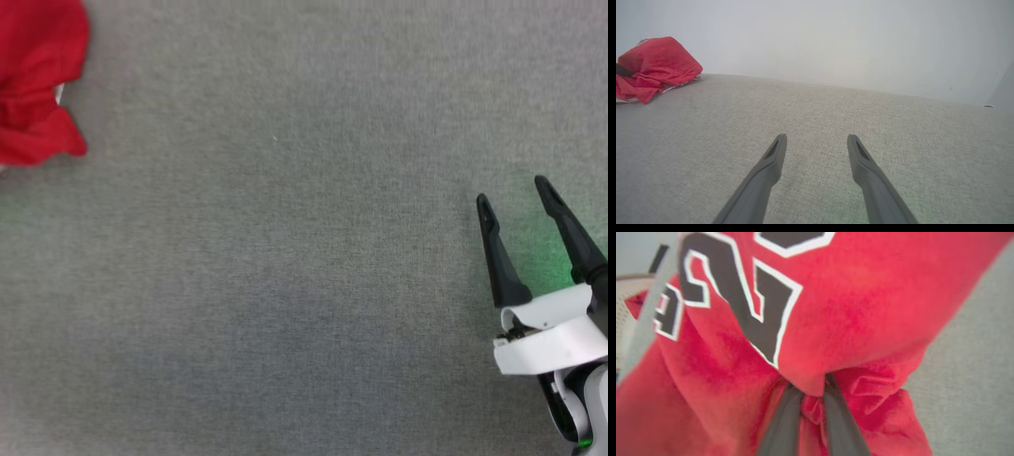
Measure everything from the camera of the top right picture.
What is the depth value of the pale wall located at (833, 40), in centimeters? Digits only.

44.4

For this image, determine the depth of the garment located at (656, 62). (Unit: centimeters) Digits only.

29.8

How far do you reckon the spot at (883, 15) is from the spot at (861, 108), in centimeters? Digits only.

29.1

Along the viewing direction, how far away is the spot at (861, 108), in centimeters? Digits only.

22.3

